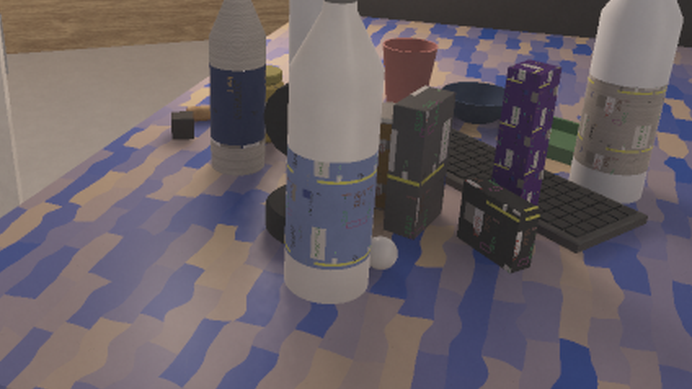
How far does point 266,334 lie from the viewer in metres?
0.679

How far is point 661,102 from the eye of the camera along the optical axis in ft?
3.016

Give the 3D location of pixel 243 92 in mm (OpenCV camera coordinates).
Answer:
(-133, -133, 915)

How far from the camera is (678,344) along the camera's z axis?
720 mm

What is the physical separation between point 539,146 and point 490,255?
0.131 metres

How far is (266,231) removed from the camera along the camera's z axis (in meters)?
0.844

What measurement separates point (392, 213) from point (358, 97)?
9.67 inches

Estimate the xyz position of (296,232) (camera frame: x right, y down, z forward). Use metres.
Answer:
(-0.050, 0.037, 0.706)

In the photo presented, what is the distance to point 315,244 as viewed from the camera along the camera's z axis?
0.698m

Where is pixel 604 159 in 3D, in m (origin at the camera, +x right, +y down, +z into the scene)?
(0.319, -0.046, 0.945)

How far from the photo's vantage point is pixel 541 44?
1640mm

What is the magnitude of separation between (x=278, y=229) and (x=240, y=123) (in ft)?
0.624

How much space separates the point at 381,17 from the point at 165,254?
1182mm

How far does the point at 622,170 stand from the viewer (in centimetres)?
94.6

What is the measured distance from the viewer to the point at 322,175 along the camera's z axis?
0.664 metres

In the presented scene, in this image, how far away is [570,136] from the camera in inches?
45.45
